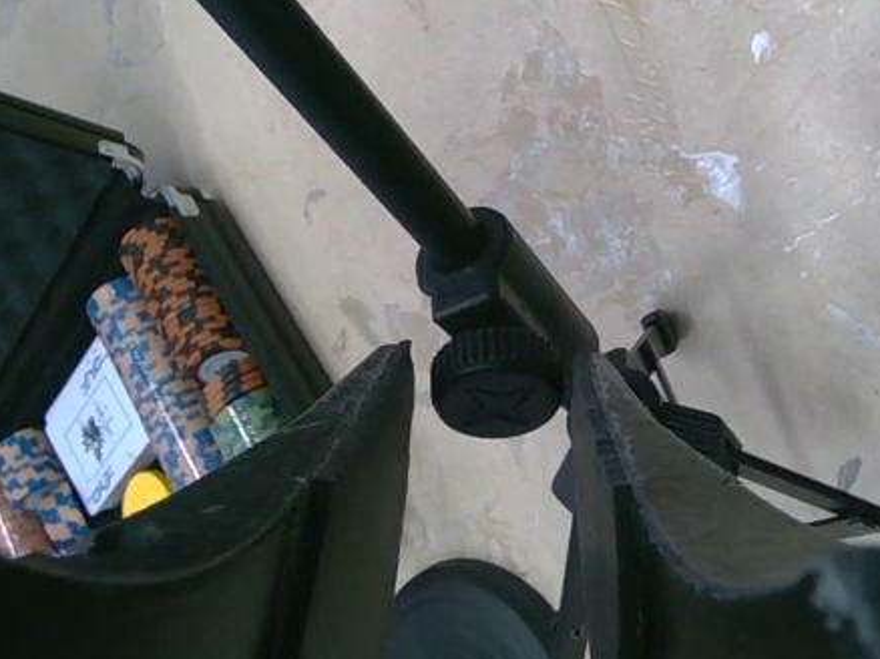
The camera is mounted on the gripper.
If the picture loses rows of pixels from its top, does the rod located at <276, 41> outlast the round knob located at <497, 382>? No.
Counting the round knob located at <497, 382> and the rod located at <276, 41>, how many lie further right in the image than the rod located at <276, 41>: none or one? One.
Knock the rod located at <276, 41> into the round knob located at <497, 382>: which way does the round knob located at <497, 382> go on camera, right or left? Right.
